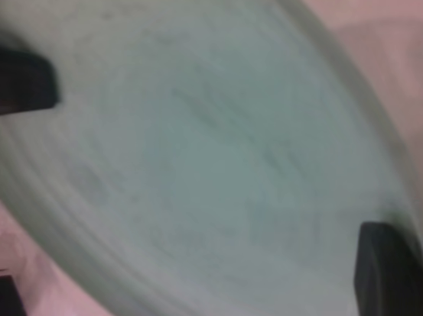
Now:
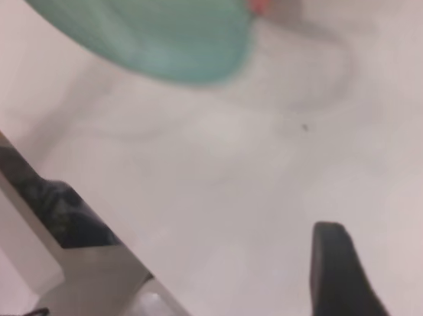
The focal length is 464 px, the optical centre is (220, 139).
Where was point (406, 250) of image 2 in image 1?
out of view
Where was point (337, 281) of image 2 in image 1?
on the gripper
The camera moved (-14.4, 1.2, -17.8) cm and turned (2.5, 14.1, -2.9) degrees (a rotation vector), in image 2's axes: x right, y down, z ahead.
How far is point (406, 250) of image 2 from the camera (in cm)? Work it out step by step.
In image 1: out of view, so can't triangulate
Depth by eye ≈ 41.0 cm
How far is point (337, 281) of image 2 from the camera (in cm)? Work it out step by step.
In image 1: it moves with the camera, so can't triangulate
Depth by eye ≈ 9.4 cm
